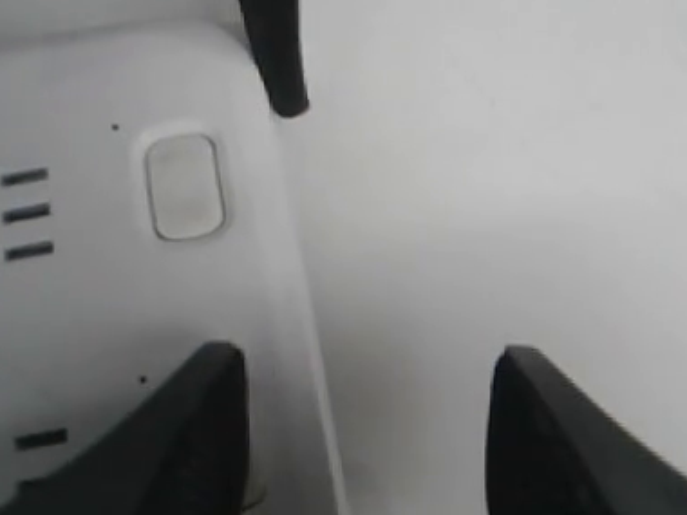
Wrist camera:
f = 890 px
[request] Determine if the end effector, advanced 1 cm along its pointing direction, would still be short of the strip near (29, 252).
[reply] Yes.
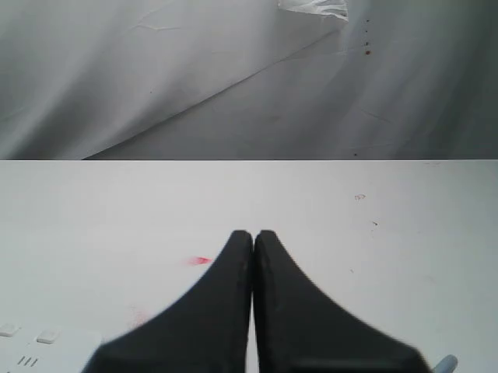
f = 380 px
[request] Determine if the end effector, advanced 8.1 cm along its pointing direction, would still be short of the power strip near (46, 347).
[reply] Yes.
